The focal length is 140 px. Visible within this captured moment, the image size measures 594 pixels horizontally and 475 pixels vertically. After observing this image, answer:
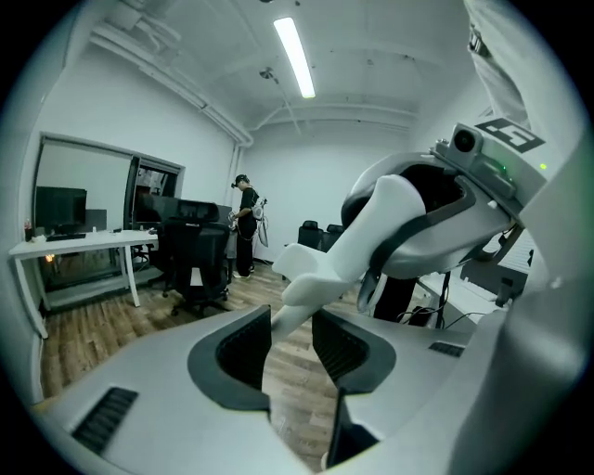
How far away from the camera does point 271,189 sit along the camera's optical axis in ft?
9.982

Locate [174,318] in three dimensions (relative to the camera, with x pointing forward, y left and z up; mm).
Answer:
(1035, 1229, -823)

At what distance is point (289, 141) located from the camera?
2.859 m

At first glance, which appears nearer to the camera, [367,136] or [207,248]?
[207,248]

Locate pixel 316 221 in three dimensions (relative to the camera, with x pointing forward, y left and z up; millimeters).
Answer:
(2818, -449, 343)

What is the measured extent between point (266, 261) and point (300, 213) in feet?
4.367

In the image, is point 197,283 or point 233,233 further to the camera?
point 233,233

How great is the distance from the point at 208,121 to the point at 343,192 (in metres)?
3.033

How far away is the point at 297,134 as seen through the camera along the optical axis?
279.6 cm

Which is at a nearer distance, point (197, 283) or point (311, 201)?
point (197, 283)

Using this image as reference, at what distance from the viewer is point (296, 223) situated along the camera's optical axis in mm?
2945

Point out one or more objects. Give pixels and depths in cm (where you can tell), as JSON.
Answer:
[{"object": "person", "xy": [244, 223], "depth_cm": 217.4}, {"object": "handle", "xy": [305, 284]}]

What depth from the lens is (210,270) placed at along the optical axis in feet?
3.416

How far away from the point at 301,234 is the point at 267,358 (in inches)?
87.33

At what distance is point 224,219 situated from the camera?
2729 millimetres

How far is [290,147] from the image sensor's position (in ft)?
9.392

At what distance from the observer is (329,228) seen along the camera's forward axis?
2.668m

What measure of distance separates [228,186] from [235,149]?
35.62 inches
